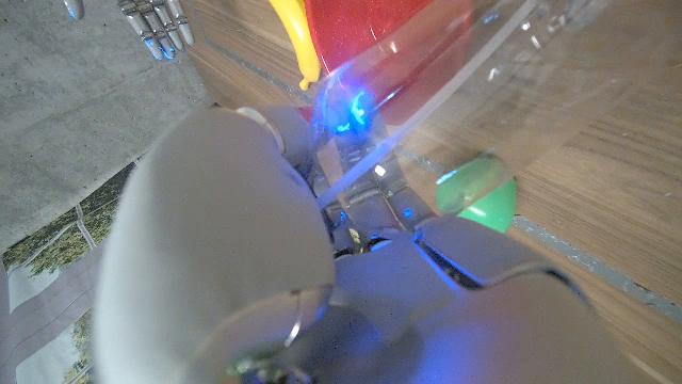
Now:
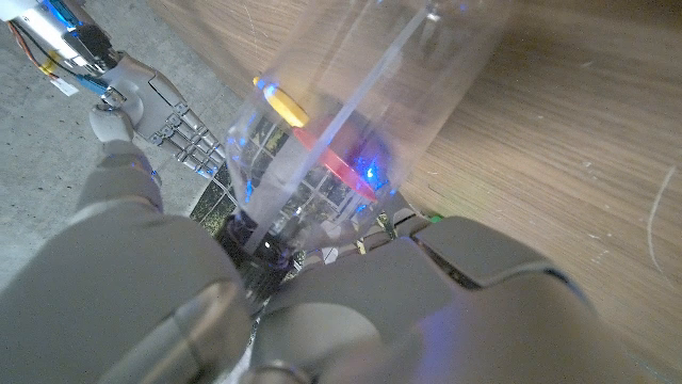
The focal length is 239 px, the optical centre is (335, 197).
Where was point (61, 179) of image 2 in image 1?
out of view
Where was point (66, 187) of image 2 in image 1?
out of view
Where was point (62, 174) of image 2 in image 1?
out of view
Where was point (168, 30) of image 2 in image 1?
out of view
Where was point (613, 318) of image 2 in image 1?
out of view
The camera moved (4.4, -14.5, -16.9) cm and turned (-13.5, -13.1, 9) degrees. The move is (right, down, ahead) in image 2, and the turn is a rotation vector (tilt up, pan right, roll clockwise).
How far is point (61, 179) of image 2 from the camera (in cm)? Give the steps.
Match in image 1: out of view, so can't triangulate
Depth by eye ≈ 72.5 cm
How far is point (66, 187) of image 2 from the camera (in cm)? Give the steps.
Match in image 1: out of view, so can't triangulate
Depth by eye ≈ 74.3 cm
